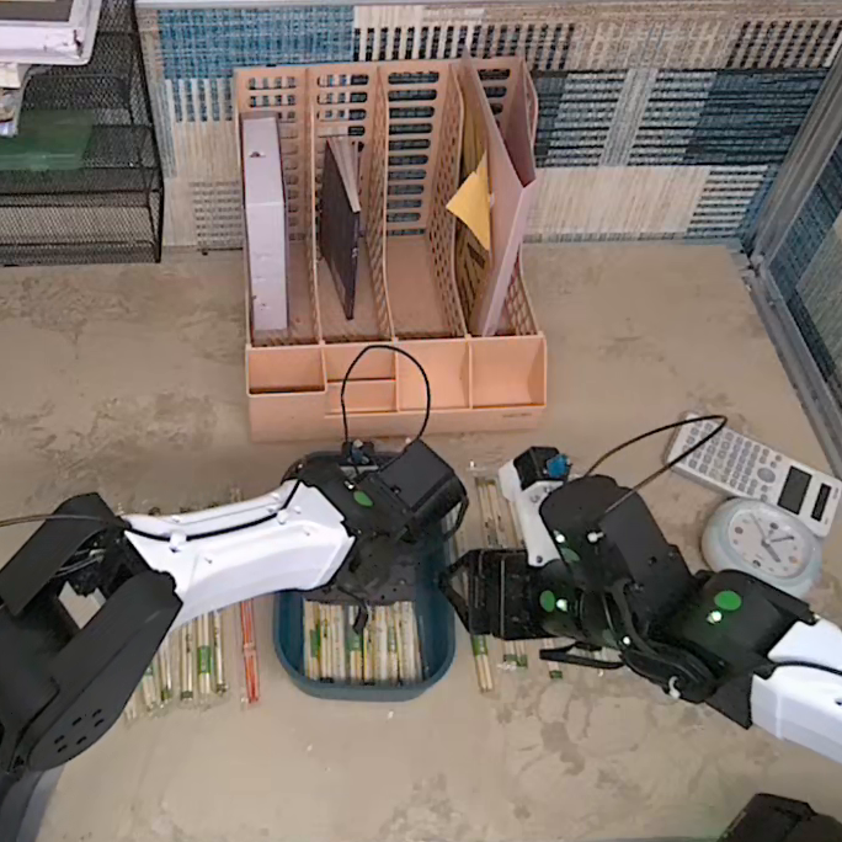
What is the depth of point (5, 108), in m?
0.821
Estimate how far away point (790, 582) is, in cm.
91.4
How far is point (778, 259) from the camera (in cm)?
124.9
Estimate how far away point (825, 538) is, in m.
0.960
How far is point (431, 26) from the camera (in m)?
1.034
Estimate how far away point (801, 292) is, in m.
1.199
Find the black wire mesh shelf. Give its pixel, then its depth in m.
(110, 212), 1.221 m
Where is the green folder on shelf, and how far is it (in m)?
(31, 149), 0.964 m
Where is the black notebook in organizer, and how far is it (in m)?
(340, 211), 1.036 m
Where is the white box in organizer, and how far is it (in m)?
(262, 139), 1.058 m
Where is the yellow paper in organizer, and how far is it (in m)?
(470, 203), 0.903 m
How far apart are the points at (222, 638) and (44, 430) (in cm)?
33.1
